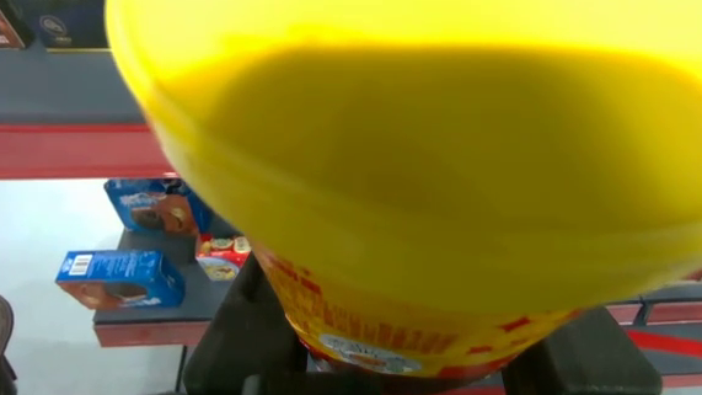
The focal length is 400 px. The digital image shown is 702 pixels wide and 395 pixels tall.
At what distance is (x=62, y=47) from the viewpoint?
0.310 m

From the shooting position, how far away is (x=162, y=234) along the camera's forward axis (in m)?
0.670

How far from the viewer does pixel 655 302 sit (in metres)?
0.620

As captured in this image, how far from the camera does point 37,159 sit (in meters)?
0.279

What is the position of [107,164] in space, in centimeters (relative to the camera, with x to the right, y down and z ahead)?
(-17.0, -2.3, 28.4)

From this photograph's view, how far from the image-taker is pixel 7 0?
0.954 ft

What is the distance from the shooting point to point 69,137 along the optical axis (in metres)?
0.271

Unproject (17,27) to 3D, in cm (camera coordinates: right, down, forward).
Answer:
(-24.6, -12.6, 30.2)

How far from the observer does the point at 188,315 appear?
0.614m

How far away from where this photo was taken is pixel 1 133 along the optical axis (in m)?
0.268

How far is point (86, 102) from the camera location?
0.910ft
